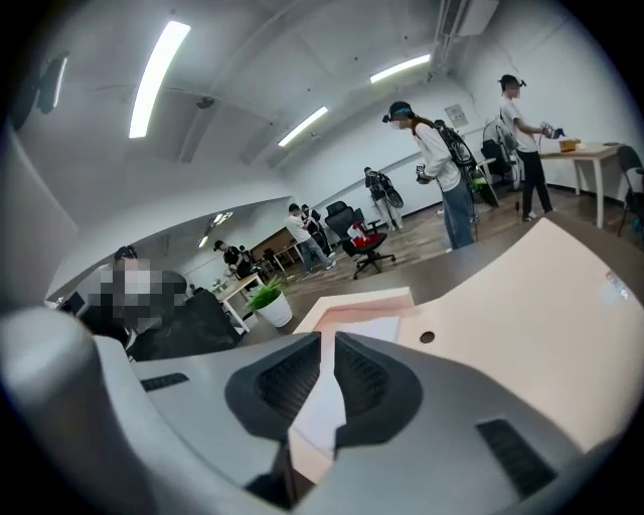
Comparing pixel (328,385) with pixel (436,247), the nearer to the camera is pixel (328,385).
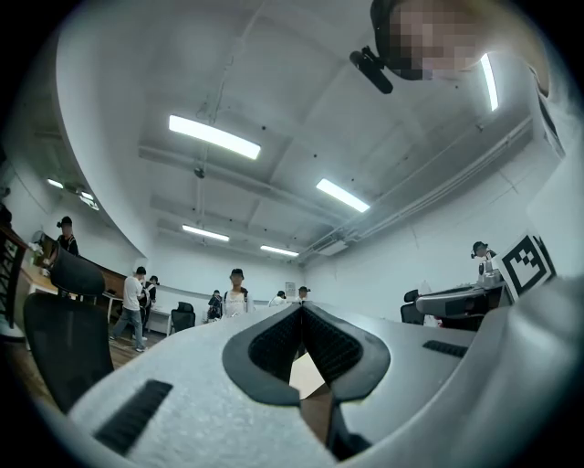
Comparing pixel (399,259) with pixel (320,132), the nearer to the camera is pixel (320,132).
